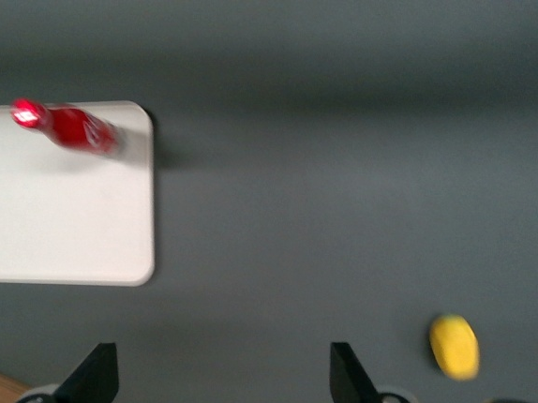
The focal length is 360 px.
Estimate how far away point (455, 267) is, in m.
0.50
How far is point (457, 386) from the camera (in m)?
0.51
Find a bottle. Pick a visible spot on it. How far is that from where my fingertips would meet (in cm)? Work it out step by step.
Where the fingertips would meet: at (219, 349), depth ≈ 15.5 cm
Bottle: at (67, 126), depth ≈ 38.9 cm
Forward = object depth − fingertip depth = 38.9 − 15.5 = 23.4 cm
Right of the fingertips ≈ -17.9 cm
Down from the fingertips ≈ -16.1 cm
Total distance = √(forward² + right² + down²) = √(23.4² + (-17.9)² + (-16.1)²) = 33.6 cm
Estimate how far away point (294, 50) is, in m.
0.50
